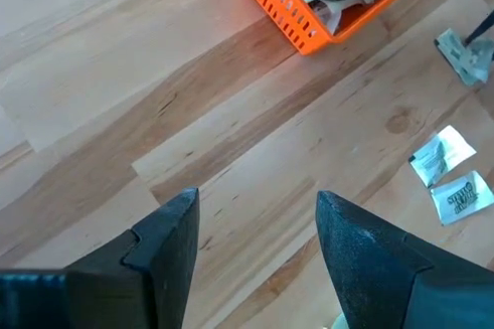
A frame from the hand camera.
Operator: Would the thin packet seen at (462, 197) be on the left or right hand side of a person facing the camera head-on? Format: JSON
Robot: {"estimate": "left"}
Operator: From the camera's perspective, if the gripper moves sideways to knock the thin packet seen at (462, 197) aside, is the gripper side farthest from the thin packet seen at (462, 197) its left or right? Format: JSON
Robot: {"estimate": "left"}
